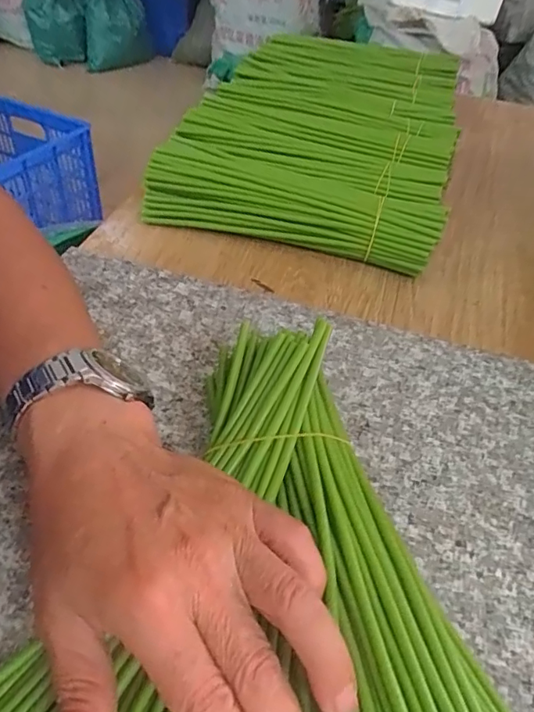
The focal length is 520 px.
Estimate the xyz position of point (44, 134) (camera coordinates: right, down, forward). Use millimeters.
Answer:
(-631, -627, 1489)

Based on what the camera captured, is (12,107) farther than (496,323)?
Yes

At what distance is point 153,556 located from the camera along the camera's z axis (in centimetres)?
19.0

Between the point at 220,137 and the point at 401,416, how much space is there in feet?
1.110

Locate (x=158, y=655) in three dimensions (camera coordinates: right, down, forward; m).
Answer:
(-0.038, 0.104, 0.177)

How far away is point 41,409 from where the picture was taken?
0.246 meters

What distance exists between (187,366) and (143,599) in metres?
0.195

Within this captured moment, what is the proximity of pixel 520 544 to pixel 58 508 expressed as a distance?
0.773 ft

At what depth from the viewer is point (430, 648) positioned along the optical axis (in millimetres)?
211

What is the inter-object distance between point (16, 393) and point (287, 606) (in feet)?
0.540

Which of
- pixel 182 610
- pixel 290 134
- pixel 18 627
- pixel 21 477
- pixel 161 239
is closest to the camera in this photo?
pixel 182 610

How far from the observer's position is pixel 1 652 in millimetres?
224

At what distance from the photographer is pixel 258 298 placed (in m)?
0.422

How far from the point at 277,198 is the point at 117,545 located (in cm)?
34.2

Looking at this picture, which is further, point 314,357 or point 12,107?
point 12,107

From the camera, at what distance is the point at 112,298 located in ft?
1.336

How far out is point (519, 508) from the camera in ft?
0.972

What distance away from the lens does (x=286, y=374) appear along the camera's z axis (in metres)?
0.283

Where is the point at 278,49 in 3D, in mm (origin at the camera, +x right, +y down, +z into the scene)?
(16, -428, 748)

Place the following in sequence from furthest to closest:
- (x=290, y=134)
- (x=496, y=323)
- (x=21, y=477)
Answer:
(x=290, y=134) → (x=496, y=323) → (x=21, y=477)

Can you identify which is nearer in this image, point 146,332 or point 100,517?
point 100,517

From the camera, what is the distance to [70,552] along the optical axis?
0.636 ft

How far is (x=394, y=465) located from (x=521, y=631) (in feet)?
0.338
